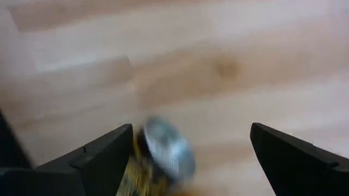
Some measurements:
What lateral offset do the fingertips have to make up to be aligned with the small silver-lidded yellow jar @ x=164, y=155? Left: 19 mm.
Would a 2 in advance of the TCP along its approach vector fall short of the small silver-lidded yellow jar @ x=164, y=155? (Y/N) N.
